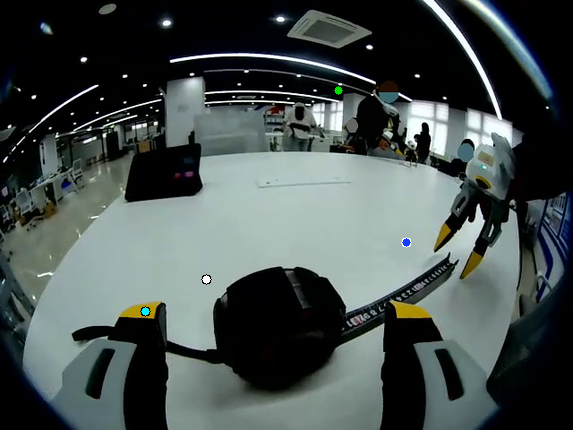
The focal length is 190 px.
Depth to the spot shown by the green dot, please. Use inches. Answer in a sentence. I'd say 213.0 in.
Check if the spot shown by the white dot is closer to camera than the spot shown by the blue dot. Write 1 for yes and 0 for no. 1
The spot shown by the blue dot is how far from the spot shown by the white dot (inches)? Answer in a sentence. I'd say 13.0 in.
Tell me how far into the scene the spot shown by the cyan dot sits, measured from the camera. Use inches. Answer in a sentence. The spot shown by the cyan dot sits about 3.0 in away.
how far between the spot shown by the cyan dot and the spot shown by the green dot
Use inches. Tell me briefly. Around 290.3 in.
